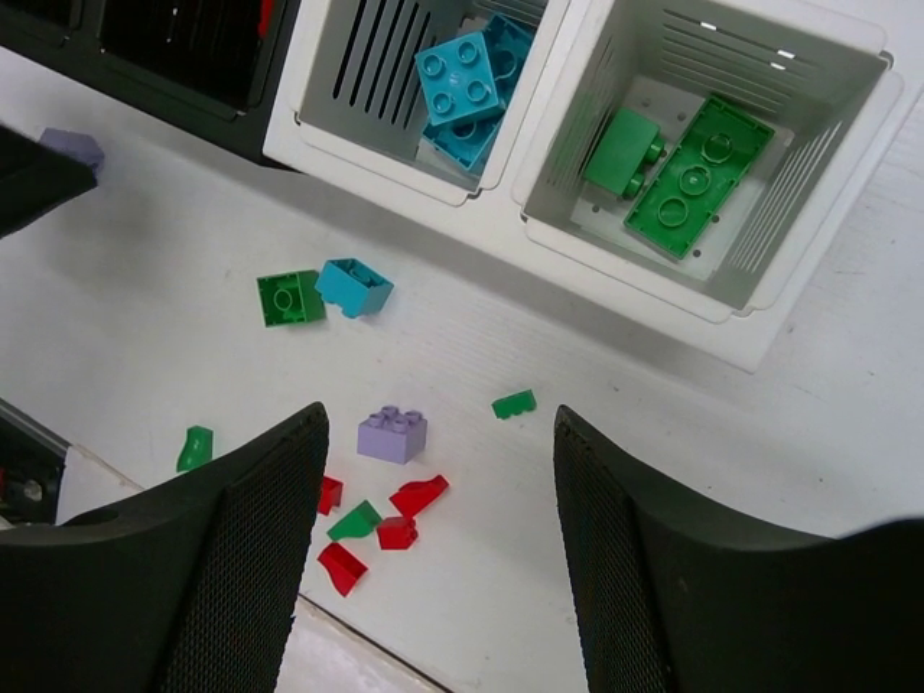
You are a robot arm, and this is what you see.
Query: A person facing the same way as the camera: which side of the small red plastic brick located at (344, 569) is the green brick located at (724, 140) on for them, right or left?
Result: right
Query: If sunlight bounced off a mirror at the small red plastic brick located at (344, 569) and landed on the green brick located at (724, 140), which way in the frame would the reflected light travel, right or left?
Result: right
